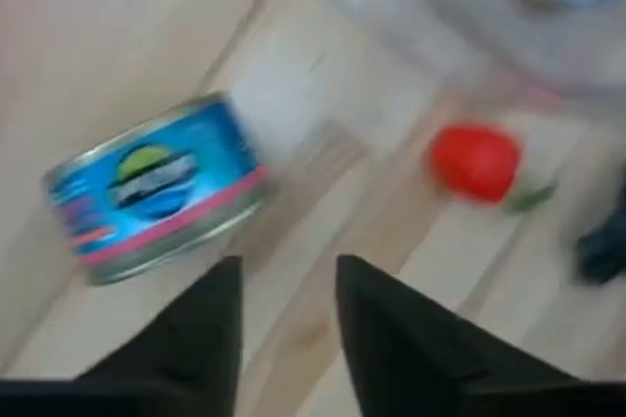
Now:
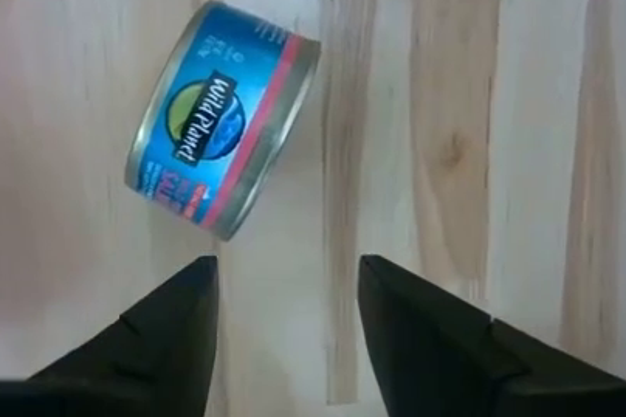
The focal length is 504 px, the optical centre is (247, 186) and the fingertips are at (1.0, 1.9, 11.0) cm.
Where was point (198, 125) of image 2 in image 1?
[146, 181]
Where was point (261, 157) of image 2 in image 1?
[175, 241]
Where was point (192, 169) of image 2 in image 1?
[112, 210]
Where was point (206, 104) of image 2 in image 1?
[165, 169]
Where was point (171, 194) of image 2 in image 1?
[75, 216]
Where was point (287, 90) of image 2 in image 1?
[233, 204]
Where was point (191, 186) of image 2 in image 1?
[98, 222]
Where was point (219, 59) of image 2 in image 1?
[199, 143]
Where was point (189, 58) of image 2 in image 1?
[177, 125]
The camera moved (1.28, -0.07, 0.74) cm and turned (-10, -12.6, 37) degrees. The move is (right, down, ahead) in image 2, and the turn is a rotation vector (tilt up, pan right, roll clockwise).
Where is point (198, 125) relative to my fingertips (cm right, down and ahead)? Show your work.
Match in image 1: (146, 181)
Lens distortion: small
Corrected for the turn = (146, 181) rotated by (10, 12.6, -37) degrees = (240, 126)
Parallax in x = 240 - 198 = 42 px
Pixels from centre = 240 - 247 = -7 px
Depth = (focal length × move right - pixels from centre × move ahead) / parallax = (504 × 1.28 - (-7) × 0.74) / 42 = (645.12 - (-5.18)) / 42 = 650.3 / 42 = 15.5 cm
Right of the camera = (x - centre x) × depth / focal length = (198 - 247) × 15.5 / 504 = -1.5 cm
Down from the camera = (y - centre y) × depth / focal length = (125 - 186) × 15.5 / 504 = -1.9 cm
Offset = (right, down, depth) - fingertips = (-1.5, -1.9, 15.5) - (1.0, 1.9, 11.0) = (-2.5, -3.8, 4.5) cm
Between the fingers? no
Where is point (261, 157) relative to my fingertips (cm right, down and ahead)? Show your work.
Match in image 1: (175, 241)
Lens distortion: small
Corrected for the turn = (175, 241) rotated by (10, 12.6, -37) degrees = (299, 156)
Parallax in x = 299 - 261 = 38 px
Pixels from centre = 299 - 247 = 52 px
Depth = (focal length × move right - pixels from centre × move ahead) / parallax = (504 × 1.28 - 52 × 0.74) / 38 = (645.12 - 38.48) / 38 = 606.64 / 38 = 16.0 cm
Right of the camera = (x - centre x) × depth / focal length = (261 - 247) × 16.0 / 504 = 0.4 cm
Down from the camera = (y - centre y) × depth / focal length = (157 - 186) × 16.0 / 504 = -0.9 cm
Offset = (right, down, depth) - fingertips = (0.4, -0.9, 16.0) - (1.0, 1.9, 11.0) = (-0.6, -2.8, 5.0) cm
Between the fingers? no
